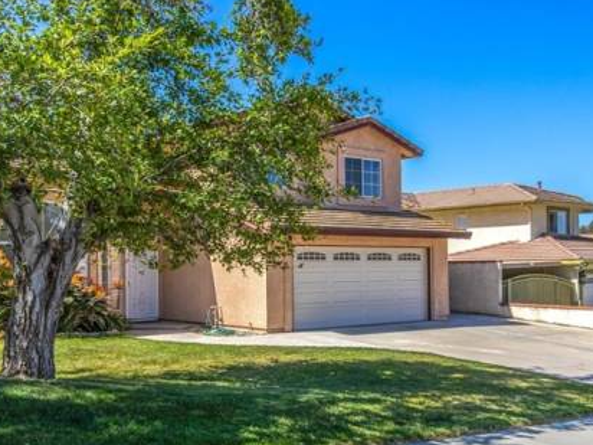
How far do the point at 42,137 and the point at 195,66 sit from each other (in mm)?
2735

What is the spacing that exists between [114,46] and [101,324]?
1030 centimetres

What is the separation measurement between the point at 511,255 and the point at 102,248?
20.4 metres

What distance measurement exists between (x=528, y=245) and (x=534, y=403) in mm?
20481

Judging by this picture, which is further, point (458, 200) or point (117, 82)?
point (458, 200)

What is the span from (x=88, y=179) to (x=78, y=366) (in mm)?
5302

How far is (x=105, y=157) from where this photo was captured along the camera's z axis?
806cm

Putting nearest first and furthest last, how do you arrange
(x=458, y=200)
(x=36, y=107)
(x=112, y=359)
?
(x=36, y=107)
(x=112, y=359)
(x=458, y=200)

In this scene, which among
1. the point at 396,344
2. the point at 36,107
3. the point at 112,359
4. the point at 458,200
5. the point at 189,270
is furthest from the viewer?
the point at 458,200

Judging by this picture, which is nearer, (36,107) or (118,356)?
(36,107)

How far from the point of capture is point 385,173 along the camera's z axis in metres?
22.8

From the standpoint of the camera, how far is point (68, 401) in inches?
294

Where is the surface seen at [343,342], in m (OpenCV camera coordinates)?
(1.12, 2.86, 17.21)

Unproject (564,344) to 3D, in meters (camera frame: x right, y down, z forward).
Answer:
(6.83, 3.12, 18.28)

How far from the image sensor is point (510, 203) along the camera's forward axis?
31262 millimetres

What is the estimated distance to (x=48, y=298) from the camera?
33.5ft

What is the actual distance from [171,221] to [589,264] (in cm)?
2094

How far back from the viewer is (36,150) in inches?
312

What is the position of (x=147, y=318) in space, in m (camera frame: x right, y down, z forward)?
(-4.43, 2.87, 21.46)

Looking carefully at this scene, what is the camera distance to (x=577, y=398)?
10627mm

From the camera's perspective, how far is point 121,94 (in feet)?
26.2

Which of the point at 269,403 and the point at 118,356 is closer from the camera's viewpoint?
the point at 269,403

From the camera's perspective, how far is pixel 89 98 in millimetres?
7918
